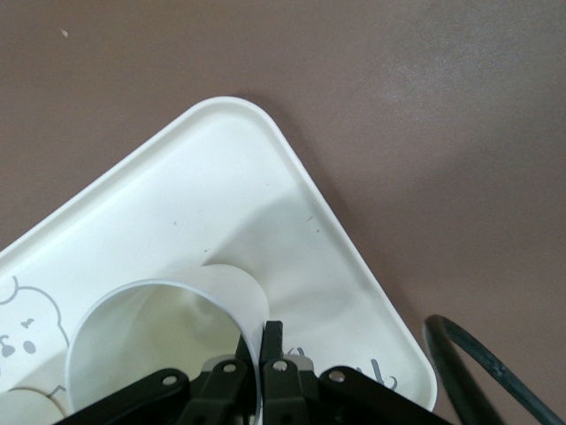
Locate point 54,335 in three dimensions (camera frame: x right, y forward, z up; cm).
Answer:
(-15.4, 22.6, -8.1)

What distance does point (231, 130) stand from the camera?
0.191 m

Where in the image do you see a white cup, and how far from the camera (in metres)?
(169, 336), 0.189 metres

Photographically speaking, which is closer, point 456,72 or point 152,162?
point 456,72

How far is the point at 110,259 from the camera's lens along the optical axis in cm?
21.3

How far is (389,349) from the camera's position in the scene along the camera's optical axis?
20.2cm

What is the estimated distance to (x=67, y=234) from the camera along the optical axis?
0.701ft

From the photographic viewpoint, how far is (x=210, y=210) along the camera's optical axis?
7.91 inches

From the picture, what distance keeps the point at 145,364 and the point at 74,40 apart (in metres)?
0.186

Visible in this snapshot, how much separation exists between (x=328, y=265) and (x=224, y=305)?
80 mm

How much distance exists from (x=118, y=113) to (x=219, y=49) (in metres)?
0.071

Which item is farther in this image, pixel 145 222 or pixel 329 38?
pixel 145 222

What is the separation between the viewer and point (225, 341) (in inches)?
8.17

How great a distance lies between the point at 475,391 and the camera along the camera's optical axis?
0.347 feet

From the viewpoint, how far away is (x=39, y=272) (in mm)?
220

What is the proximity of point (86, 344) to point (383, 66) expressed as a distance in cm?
19.2

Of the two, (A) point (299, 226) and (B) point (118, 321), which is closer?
(B) point (118, 321)

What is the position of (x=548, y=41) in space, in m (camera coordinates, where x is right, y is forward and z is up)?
(0.133, 0.171, 0.087)
